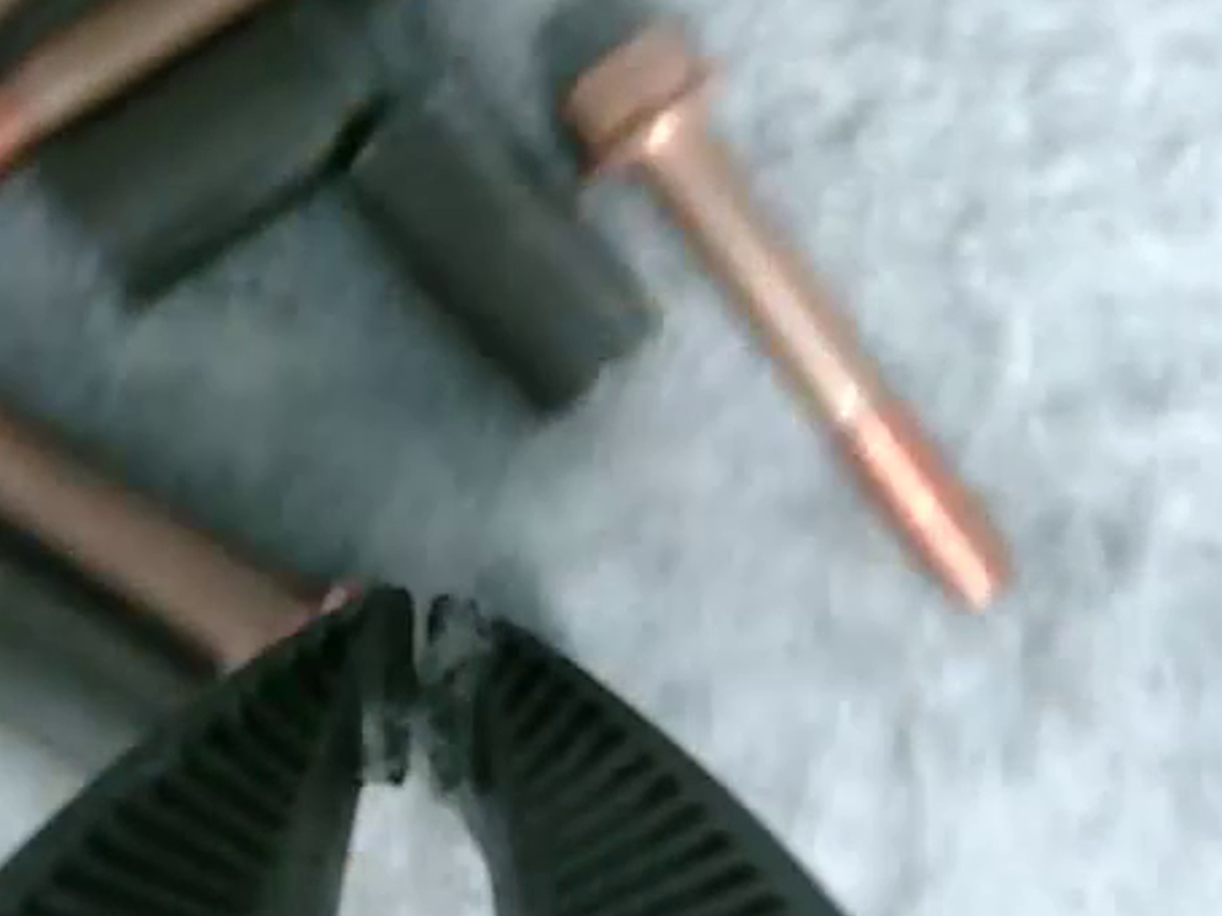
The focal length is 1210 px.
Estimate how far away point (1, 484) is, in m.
0.13
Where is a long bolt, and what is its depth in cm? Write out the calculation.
Pixel: (640, 103)
Edges: (611, 51), (945, 586)
Size in the image = sqrt((945 - 611)^2 + (586 - 51)^2) = 631 px
Real size ≈ 7.1 cm
Distance from the camera = focal length * real size / size in the image = 1210 * 7.1 / 631 = 13.6 cm
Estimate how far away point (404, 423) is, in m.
0.14
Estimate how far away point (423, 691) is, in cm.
11.9
